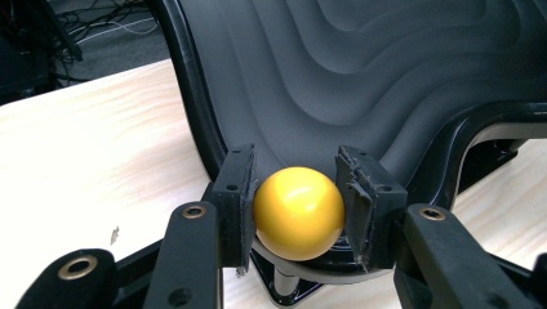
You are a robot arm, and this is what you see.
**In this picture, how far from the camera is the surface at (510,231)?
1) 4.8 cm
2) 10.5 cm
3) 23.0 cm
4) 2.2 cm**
3) 23.0 cm

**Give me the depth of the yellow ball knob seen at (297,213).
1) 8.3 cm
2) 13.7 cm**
1) 8.3 cm

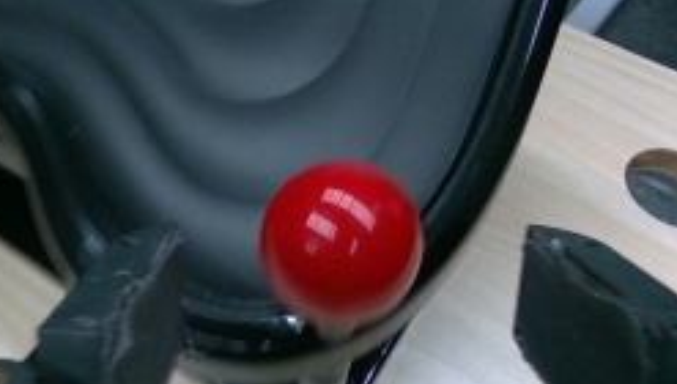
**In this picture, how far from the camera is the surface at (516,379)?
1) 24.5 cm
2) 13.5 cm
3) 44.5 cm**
1) 24.5 cm

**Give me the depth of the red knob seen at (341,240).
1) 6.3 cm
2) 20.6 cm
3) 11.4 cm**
3) 11.4 cm

